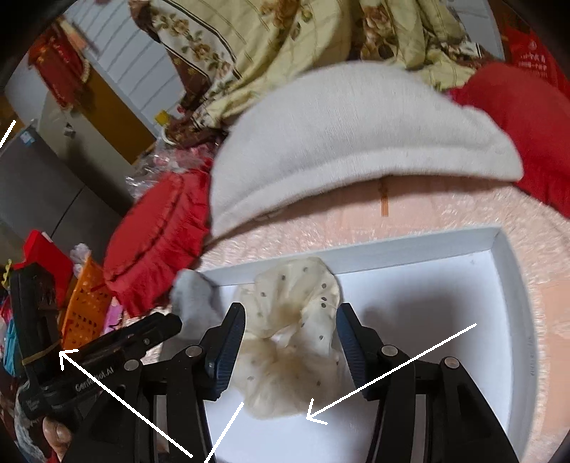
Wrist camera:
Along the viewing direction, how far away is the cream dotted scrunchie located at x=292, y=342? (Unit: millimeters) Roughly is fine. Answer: approximately 147 mm
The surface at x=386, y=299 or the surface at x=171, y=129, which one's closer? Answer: the surface at x=386, y=299
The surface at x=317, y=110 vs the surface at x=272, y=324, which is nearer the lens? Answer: the surface at x=272, y=324
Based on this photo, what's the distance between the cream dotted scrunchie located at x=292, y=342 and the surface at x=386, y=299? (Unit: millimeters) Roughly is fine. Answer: approximately 80 mm
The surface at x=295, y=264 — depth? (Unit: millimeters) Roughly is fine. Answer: approximately 181 mm
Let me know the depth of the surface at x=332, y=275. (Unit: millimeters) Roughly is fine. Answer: approximately 193 mm
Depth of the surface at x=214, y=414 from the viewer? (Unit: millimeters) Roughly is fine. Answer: approximately 167 mm
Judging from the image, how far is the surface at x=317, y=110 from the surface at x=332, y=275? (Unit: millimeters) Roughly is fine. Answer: approximately 166 mm
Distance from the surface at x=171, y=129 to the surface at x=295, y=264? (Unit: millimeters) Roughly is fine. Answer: approximately 809 mm
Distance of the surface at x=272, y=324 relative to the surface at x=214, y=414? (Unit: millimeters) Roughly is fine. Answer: approximately 124 mm
